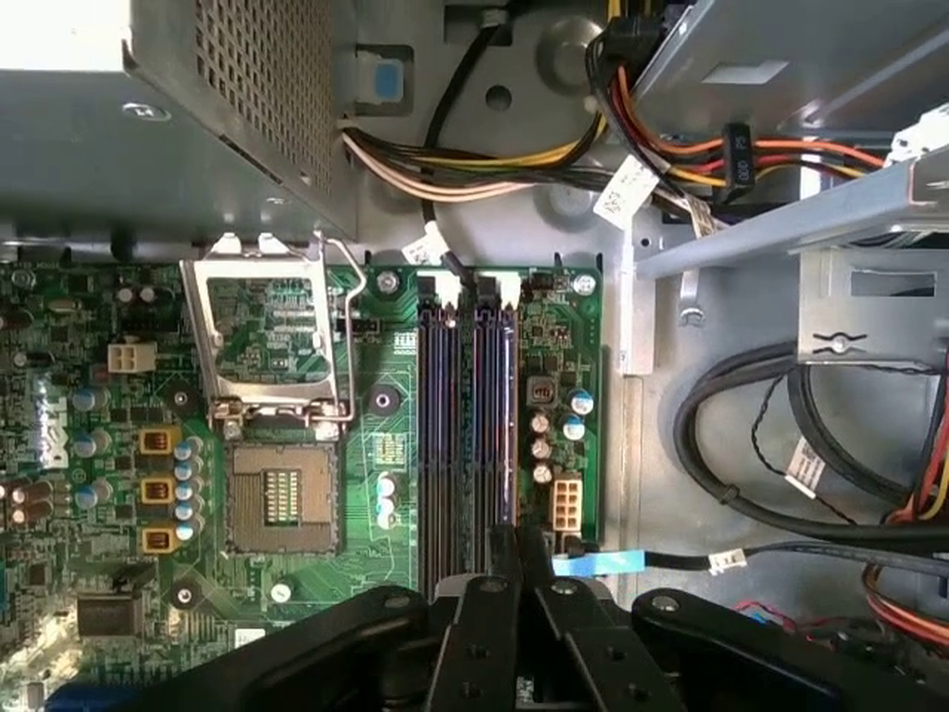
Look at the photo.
Is the square metal processor socket narrow enough for gripper fingers that max out at 100 mm? Answer in JSON. Answer: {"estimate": true}
camera fixed. does the square metal processor socket move left or right to get centred horizontally? Answer in JSON. Answer: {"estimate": "right"}
Which 3D move takes the glossy green motherboard @ (386, 402) to the square metal processor socket @ (275, 497), stated as camera left/right, up/down and forward/back distances? (Unit: millimetres) Use signs: + is right and down and forward. Answer in JSON. Answer: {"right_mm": -42, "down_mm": 35, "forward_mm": 1}
